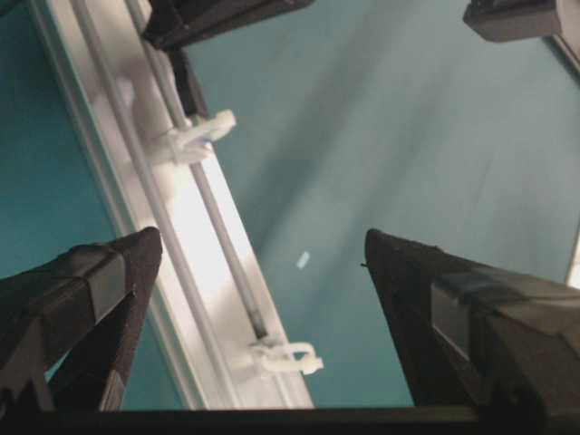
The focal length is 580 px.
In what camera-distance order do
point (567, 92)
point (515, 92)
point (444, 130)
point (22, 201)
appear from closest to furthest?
point (22, 201)
point (444, 130)
point (515, 92)
point (567, 92)

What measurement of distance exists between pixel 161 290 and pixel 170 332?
2.3 centimetres

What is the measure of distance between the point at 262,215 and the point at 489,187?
0.242 m

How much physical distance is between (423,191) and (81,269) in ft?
1.238

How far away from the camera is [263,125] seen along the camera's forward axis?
381 millimetres

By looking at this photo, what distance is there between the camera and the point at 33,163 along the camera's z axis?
292 mm

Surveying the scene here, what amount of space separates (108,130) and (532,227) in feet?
1.327

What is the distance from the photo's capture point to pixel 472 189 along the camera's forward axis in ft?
1.612

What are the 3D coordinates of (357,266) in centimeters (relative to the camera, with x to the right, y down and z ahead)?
(5.4, 3.7, 40.1)

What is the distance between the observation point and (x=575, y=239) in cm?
57.1

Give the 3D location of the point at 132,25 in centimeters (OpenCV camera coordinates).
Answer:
(-7.9, -10.1, 31.1)

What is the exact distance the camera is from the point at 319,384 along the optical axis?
1.185 ft

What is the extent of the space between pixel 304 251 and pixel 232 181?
6.7 cm

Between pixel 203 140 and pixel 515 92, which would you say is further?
pixel 515 92

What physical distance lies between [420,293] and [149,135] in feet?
0.703

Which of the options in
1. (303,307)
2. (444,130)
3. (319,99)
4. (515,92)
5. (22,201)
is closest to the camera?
(22,201)

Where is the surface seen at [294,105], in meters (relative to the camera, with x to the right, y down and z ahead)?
(0.011, -0.074, 0.399)

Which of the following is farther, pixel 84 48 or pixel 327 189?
pixel 327 189

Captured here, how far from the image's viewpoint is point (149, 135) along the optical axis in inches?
11.91

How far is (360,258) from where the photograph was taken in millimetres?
404

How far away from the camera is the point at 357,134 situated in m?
0.428

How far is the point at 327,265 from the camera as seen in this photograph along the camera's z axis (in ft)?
1.268

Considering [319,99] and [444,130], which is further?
[444,130]
